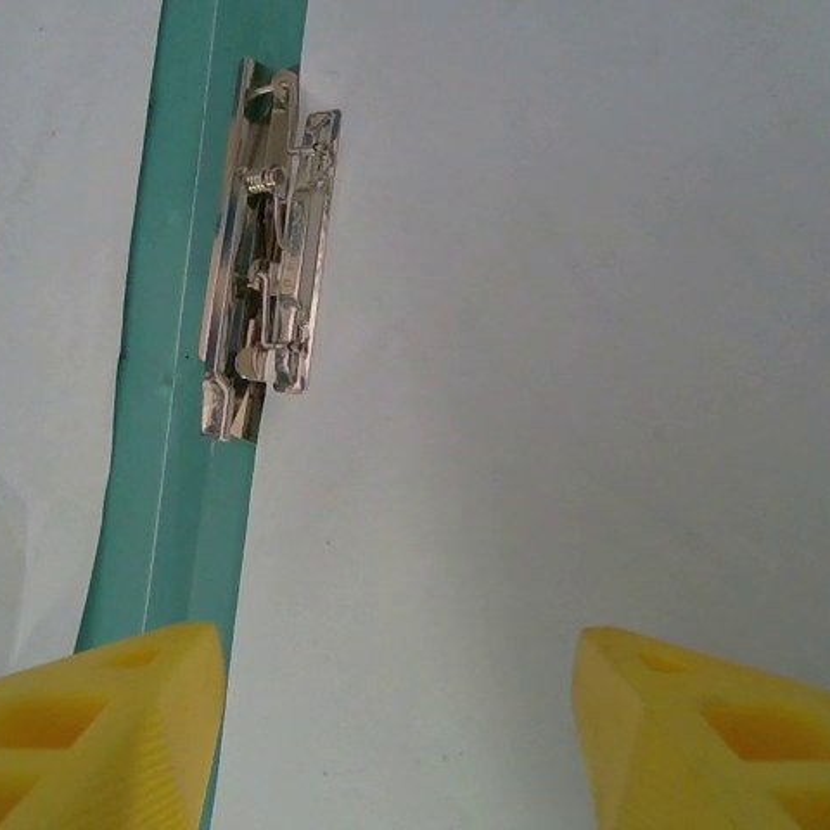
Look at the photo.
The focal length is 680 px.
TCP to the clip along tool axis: 10.3 cm
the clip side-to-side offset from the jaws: left 3.3 cm
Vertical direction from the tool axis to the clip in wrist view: up
